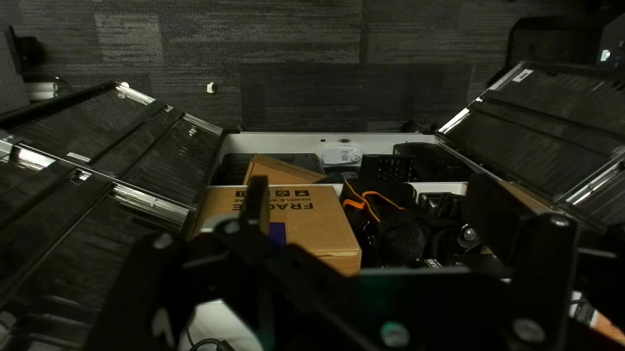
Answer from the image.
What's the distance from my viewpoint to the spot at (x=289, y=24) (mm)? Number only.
1830
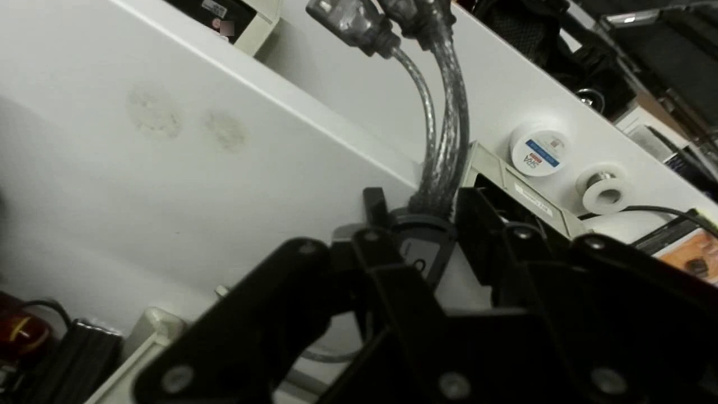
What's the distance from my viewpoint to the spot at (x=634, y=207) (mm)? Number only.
618
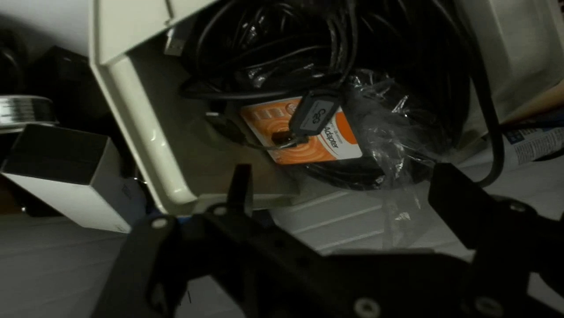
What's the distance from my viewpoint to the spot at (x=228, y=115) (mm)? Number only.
267
